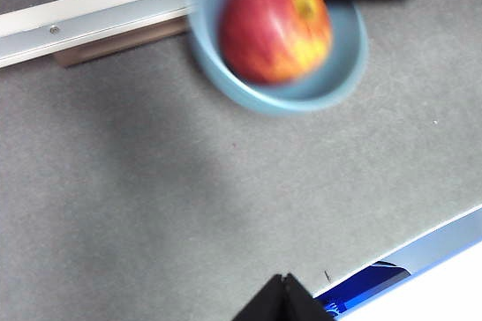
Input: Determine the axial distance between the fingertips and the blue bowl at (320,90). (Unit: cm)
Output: 23.3 centimeters
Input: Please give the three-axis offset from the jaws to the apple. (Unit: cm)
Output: Left by 0.7 centimeters, then up by 8.3 centimeters, then forward by 20.7 centimeters
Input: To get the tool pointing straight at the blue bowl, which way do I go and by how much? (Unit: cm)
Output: Right by 3.0 centimeters, then up by 4.5 centimeters
